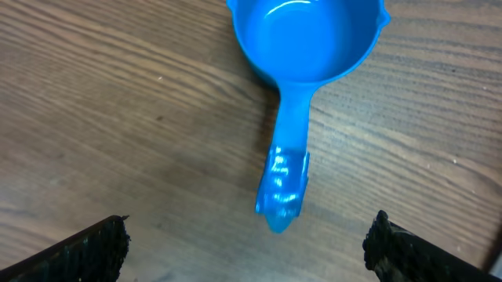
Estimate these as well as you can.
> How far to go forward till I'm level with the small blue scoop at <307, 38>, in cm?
13.6 centimetres
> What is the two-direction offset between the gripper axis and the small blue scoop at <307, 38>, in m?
Right: 0.043 metres; up: 0.058 metres
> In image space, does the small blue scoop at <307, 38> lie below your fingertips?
No
